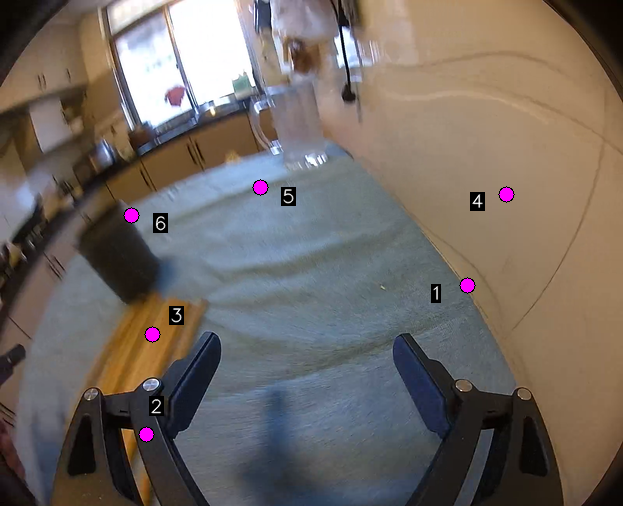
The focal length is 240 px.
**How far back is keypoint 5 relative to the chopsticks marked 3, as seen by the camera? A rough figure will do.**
That's about 16 centimeters.

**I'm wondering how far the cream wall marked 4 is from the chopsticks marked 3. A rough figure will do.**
Around 39 centimeters.

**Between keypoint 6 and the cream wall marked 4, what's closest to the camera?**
The closer one is the cream wall marked 4.

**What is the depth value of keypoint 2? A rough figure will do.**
Depth: 4 centimeters.

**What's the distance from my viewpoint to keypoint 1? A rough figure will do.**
The depth is 32 centimeters.

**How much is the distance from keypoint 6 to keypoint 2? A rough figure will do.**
56 centimeters or so.

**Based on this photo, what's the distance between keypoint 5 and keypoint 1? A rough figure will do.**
Around 36 centimeters, point to point.

